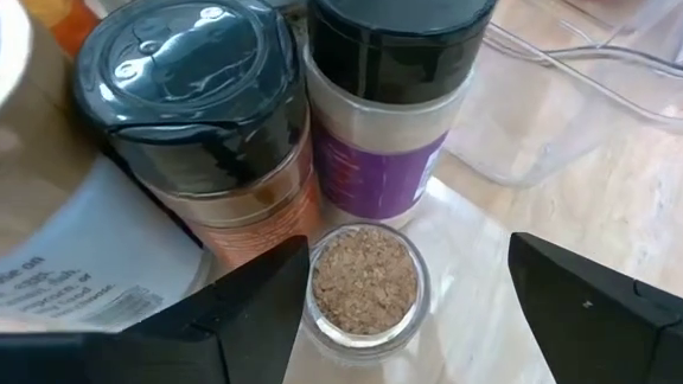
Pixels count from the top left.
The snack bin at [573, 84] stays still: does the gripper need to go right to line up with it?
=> yes
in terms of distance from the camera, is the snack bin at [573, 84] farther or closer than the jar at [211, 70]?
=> farther
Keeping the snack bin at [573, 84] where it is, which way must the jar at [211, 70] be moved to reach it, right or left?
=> right
